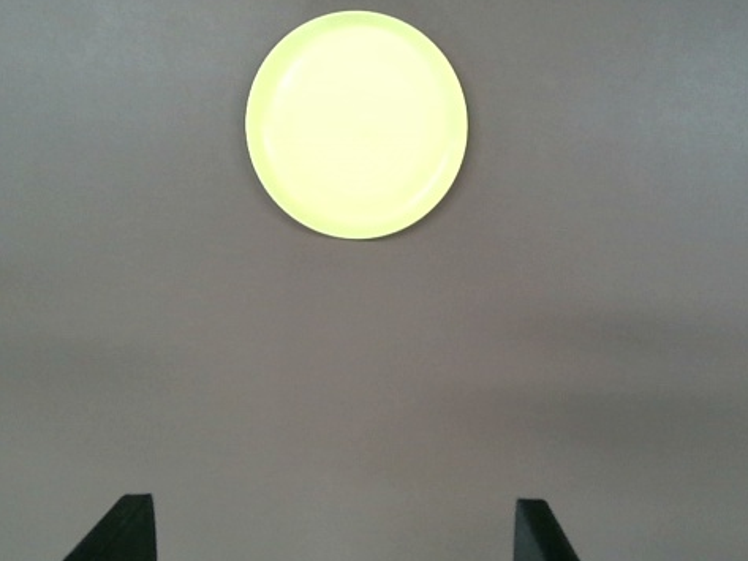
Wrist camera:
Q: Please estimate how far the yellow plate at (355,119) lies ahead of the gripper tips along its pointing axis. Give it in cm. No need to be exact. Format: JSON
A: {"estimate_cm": 38}
